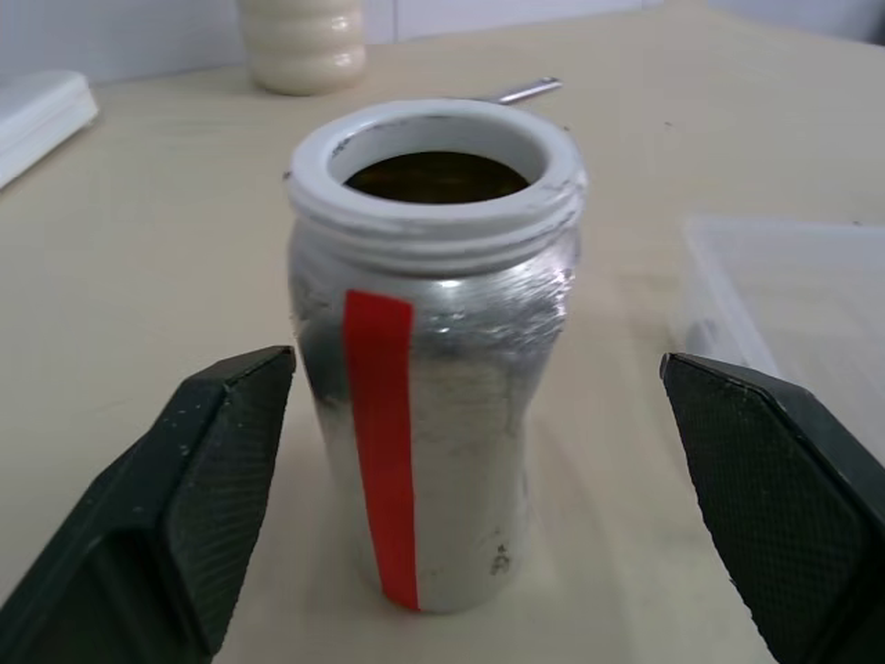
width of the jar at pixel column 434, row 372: 4.1 cm.
